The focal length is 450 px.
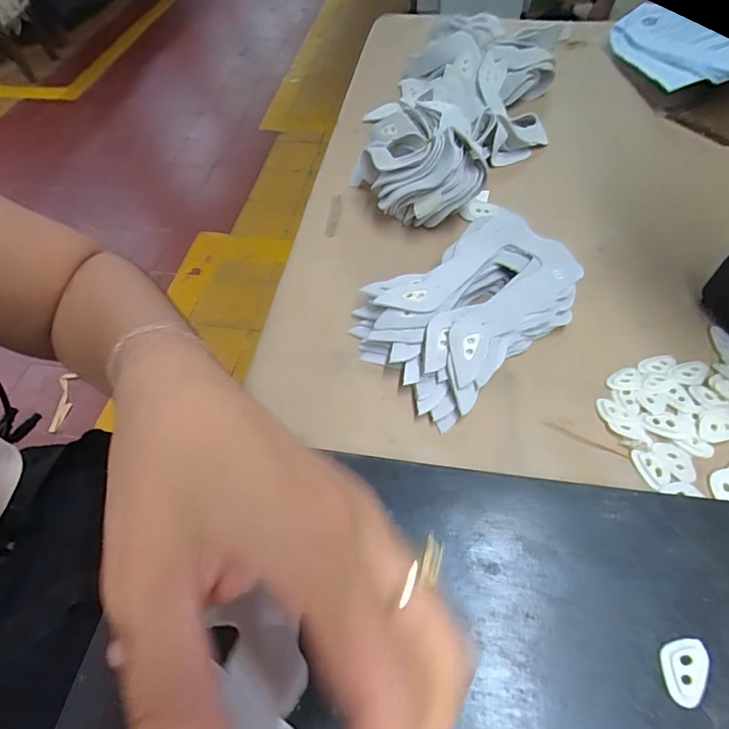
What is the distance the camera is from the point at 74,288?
0.248 metres

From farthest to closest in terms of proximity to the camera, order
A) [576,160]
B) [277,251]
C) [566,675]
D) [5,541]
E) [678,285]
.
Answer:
[277,251]
[576,160]
[678,285]
[5,541]
[566,675]

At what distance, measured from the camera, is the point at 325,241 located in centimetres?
38.3

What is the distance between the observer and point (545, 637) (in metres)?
0.198

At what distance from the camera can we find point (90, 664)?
19.4 centimetres

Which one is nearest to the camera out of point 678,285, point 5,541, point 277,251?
point 5,541

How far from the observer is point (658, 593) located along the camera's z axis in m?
0.205

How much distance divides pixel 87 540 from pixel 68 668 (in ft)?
0.238

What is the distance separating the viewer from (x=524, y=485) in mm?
237

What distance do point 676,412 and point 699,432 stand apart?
16mm

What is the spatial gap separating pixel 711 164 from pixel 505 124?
0.202 meters

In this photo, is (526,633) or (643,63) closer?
(526,633)

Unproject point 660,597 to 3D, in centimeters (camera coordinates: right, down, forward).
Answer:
(13.3, 10.5, 20.4)

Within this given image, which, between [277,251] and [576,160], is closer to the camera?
[576,160]

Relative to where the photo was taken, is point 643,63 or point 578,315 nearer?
point 578,315

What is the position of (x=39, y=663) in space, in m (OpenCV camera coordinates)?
(-0.190, 0.175, 0.252)

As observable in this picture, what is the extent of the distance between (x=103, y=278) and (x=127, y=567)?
20.2 cm

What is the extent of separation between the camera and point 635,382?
0.293m

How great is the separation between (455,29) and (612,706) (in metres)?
0.569

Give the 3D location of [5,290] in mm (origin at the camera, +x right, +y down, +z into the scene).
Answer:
(-194, -40, 236)

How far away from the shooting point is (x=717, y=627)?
198 mm

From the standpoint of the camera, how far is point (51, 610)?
26.5cm
